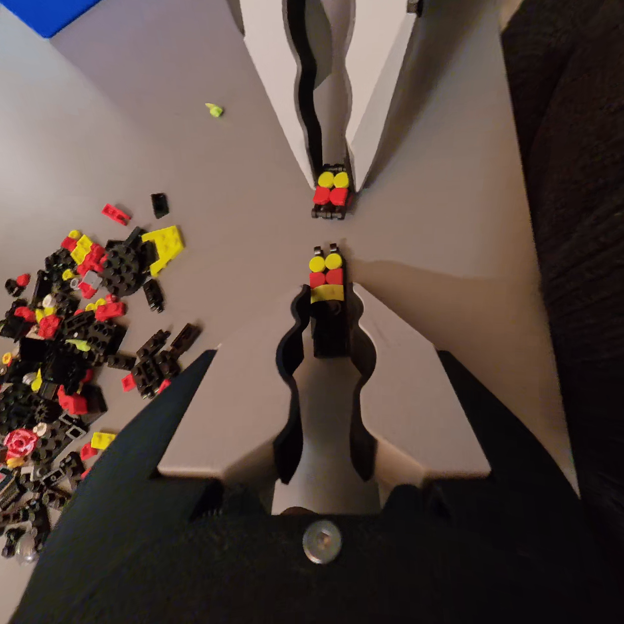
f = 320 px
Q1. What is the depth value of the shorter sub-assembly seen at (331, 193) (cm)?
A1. Approx. 15.6 cm.

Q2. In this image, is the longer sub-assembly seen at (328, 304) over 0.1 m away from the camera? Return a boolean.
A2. True

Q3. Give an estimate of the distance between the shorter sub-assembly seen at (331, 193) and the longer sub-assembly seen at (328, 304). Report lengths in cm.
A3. Approx. 5.4 cm.

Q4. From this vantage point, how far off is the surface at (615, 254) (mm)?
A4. Approx. 77 mm.

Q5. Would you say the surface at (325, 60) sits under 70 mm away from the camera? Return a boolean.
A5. False

